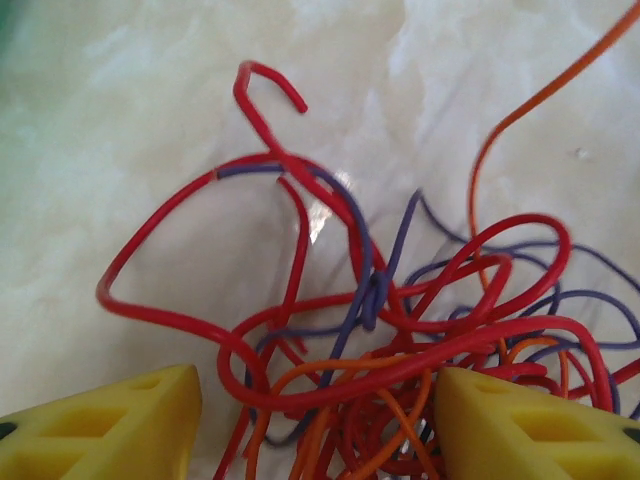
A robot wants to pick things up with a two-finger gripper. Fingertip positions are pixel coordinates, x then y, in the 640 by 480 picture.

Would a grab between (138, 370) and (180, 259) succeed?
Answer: Yes

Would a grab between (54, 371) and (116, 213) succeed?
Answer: No

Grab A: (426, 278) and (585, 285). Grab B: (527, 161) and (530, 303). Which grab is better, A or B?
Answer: B

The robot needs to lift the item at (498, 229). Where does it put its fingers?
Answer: [[426, 224], [583, 234]]

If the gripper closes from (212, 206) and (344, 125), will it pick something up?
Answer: Yes

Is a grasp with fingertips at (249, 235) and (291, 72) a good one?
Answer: No

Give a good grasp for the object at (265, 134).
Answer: [[180, 179], [336, 90]]

